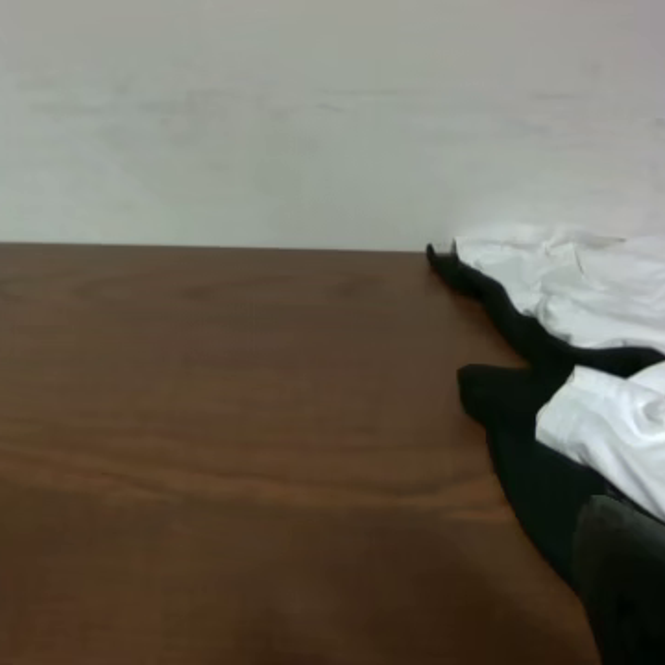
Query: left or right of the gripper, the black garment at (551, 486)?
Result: Right.
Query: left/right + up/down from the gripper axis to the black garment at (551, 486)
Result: Right by 15.0 cm / down by 14.2 cm.
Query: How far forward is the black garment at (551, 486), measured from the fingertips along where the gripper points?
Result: Approx. 19.0 cm.
